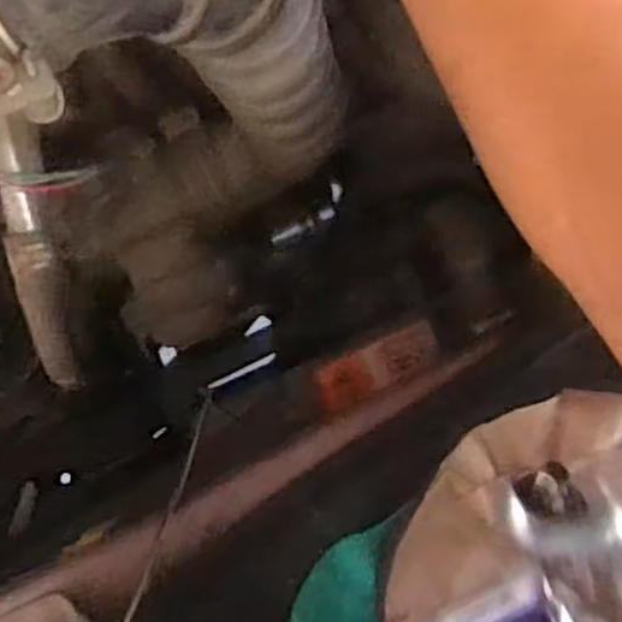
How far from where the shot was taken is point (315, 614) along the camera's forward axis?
12.40 inches

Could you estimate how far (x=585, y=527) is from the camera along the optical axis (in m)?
0.283

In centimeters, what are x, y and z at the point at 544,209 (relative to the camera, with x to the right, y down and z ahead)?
(7.1, -3.1, 23.6)

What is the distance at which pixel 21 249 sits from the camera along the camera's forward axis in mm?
372

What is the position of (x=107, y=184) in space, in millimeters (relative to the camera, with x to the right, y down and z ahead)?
(-103, -69, 445)

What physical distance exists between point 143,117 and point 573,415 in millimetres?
281

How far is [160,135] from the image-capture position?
0.452m

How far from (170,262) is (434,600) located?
0.780 ft

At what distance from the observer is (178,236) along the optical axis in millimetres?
461

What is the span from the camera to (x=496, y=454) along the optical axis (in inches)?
11.74

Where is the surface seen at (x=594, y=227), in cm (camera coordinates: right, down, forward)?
(8.1, -2.4, 22.1)

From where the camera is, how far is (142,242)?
1.498 ft

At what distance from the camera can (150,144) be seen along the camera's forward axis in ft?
1.479

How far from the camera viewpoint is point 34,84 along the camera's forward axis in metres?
0.251
